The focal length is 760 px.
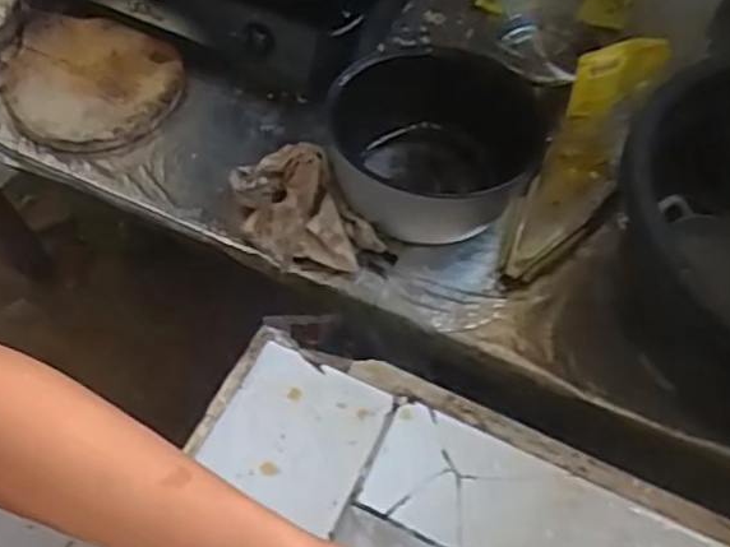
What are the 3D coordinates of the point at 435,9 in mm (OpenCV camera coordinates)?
(105, -396, 1126)

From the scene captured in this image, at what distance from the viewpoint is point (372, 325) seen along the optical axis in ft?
2.899

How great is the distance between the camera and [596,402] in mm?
821

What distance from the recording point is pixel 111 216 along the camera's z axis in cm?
152.6

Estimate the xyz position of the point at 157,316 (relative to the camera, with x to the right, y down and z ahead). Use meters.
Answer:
(-0.432, 0.090, 1.544)

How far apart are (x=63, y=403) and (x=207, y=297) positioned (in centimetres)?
114.8

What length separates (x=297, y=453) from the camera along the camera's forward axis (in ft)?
1.916

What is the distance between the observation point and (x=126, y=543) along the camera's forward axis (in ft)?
1.190

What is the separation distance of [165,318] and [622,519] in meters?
1.147

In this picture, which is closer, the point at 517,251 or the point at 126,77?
the point at 517,251

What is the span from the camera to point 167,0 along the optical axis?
989 mm

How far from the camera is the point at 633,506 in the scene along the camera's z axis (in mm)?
576

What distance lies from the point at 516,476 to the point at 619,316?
39.0 cm

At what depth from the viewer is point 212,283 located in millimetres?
1484

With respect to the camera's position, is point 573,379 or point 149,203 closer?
point 573,379

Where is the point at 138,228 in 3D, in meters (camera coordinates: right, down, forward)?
(-0.467, -0.092, 1.515)

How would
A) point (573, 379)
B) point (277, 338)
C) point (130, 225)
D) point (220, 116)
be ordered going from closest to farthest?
point (277, 338) < point (573, 379) < point (220, 116) < point (130, 225)

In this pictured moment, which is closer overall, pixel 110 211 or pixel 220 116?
pixel 220 116

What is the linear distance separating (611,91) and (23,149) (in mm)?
722

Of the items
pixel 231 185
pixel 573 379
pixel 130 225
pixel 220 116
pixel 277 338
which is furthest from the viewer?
pixel 130 225

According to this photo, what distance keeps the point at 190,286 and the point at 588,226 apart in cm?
84.8

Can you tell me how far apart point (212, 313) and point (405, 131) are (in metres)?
0.679

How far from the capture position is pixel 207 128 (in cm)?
99.2
